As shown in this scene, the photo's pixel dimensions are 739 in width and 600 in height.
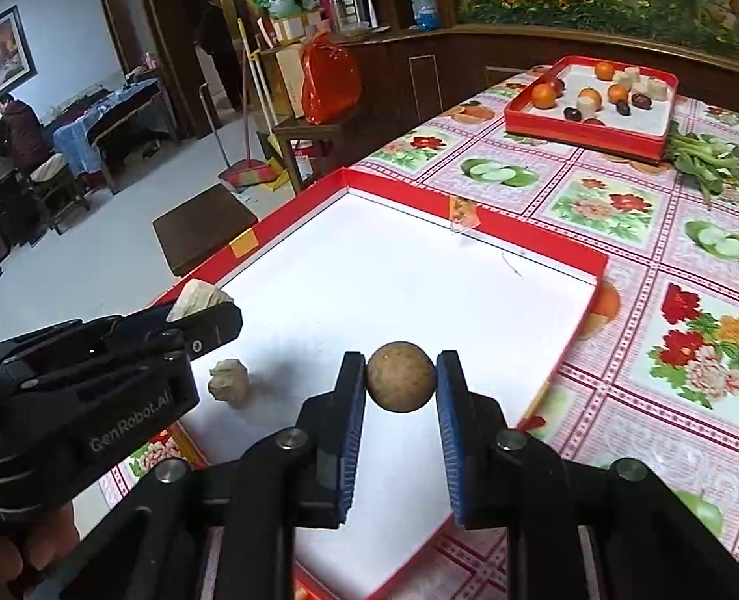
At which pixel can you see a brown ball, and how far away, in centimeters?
[400,376], 10.8 centimeters

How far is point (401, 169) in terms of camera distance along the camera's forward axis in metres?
0.357

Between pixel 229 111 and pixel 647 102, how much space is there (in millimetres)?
3634

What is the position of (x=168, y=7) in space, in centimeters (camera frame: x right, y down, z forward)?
(-158.8, -214.8, 214.3)

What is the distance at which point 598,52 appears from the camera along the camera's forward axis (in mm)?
794

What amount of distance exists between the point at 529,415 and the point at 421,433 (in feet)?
0.165

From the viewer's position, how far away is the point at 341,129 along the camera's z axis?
1.177m

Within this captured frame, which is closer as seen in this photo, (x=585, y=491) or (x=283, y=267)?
(x=585, y=491)

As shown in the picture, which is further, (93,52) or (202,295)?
(93,52)

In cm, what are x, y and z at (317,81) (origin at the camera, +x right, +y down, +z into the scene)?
(-17.5, -69.0, 113.5)

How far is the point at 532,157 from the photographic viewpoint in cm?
34.0

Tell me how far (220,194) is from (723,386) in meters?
1.064

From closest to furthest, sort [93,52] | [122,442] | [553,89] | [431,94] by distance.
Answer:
[122,442]
[553,89]
[431,94]
[93,52]

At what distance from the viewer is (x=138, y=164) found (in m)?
2.880

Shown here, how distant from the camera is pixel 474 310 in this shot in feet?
0.741

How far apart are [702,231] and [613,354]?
14.7 cm

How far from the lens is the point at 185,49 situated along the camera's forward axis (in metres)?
2.442

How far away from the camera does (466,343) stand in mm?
211
